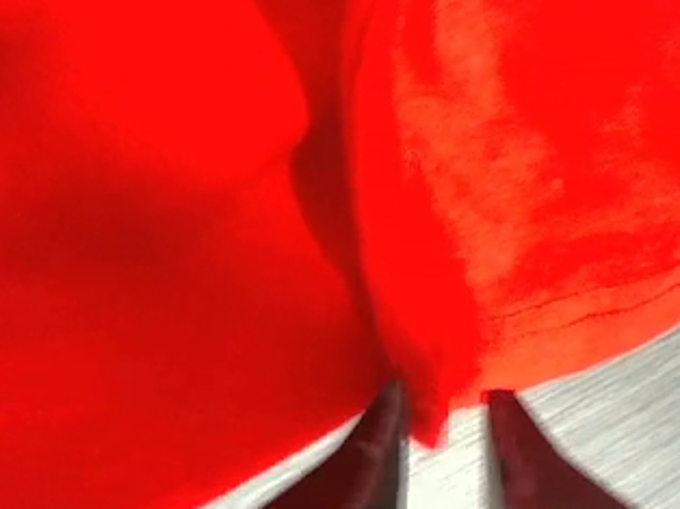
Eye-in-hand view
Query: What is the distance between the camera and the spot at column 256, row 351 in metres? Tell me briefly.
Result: I'd estimate 0.141 m.
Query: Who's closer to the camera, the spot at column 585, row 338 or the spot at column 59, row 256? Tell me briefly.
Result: That's the spot at column 59, row 256.
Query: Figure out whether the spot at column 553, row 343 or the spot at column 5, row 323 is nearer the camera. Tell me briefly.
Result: The spot at column 5, row 323, by the look of it.
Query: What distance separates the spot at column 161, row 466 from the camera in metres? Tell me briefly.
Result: Maybe 0.142 m.
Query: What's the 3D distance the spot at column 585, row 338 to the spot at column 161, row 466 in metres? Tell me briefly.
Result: Best guess: 0.081 m.
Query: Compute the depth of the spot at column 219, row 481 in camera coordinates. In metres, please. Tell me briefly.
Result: It's about 0.148 m away.
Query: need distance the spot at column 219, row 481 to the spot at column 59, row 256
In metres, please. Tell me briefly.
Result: They're about 0.050 m apart.
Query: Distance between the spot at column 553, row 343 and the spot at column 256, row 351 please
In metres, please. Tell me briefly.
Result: Approximately 0.057 m.
